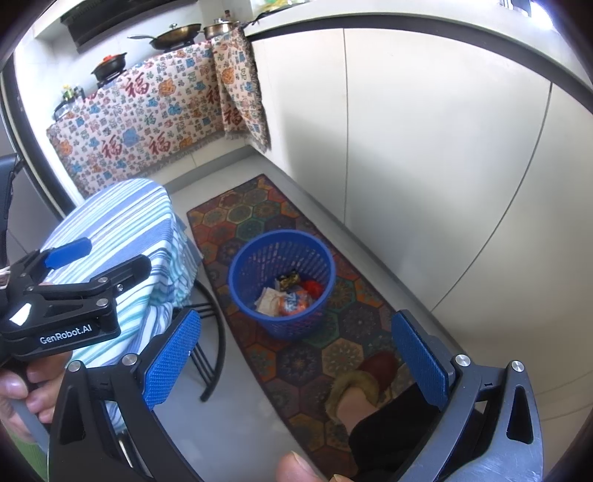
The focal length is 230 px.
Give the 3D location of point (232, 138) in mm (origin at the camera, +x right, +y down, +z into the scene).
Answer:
(-325, -570, 1091)

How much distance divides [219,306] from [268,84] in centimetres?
82.5

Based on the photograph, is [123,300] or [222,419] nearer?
[123,300]

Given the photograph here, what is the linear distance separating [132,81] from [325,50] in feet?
3.08

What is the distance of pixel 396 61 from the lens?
0.872ft

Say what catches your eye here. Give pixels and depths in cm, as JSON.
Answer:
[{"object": "rug", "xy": [259, 215], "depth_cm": 101.5}]

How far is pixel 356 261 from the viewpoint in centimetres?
79.2

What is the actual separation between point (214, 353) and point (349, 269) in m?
0.54

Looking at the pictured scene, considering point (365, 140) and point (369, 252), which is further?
point (369, 252)

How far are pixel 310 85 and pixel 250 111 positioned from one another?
1.543ft

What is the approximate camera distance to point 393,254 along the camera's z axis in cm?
58.1

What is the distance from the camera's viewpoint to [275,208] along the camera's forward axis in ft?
3.39

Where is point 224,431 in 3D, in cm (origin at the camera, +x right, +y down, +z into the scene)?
(-20.0, 53.3, 47.7)

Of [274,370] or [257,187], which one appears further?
[257,187]

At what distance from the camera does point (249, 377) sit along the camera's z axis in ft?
1.93

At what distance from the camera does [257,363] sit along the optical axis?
61.0 centimetres

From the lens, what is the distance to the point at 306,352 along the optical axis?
24.26 inches

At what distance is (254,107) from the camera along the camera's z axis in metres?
0.84
